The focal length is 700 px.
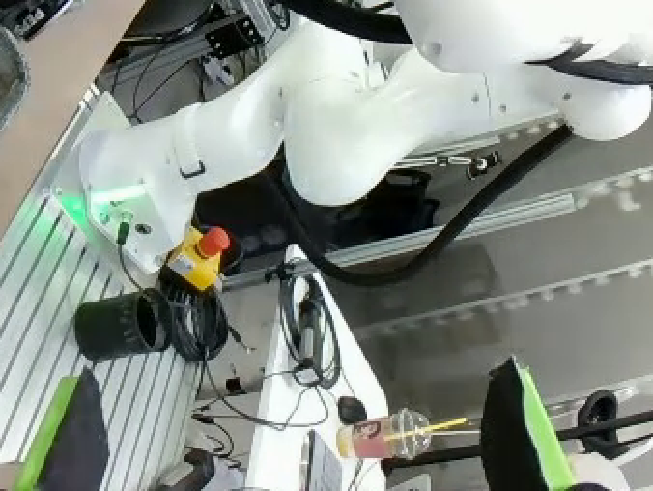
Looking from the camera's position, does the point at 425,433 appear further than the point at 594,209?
No

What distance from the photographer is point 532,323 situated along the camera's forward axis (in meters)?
3.021

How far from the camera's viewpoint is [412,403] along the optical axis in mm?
2990

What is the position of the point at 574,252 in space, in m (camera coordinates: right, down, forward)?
(1.176, 0.041, 3.173)

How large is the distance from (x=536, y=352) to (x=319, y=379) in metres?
1.931

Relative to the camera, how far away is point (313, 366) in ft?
3.891

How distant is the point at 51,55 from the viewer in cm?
66.8

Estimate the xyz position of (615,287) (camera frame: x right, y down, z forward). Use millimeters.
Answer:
(1294, 195, 2950)

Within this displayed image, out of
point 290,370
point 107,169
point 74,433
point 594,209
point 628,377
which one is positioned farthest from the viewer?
point 594,209

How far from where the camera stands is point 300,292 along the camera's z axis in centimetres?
127.9

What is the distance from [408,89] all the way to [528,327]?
7.995ft

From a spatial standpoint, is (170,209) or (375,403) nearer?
(170,209)

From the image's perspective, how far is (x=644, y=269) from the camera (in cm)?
293.8

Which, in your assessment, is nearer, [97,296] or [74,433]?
[74,433]

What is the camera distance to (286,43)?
2.779 ft

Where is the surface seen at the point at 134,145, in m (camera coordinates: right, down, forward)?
(-0.251, -0.130, 0.884)

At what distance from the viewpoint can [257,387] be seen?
108.7 centimetres

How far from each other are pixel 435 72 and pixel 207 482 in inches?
25.57

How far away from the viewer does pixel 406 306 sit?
11.073ft

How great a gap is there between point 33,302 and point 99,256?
0.485 feet

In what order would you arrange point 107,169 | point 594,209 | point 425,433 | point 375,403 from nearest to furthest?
point 107,169 → point 425,433 → point 375,403 → point 594,209

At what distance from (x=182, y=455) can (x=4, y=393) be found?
376mm

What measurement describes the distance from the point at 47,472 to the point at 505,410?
0.089 meters
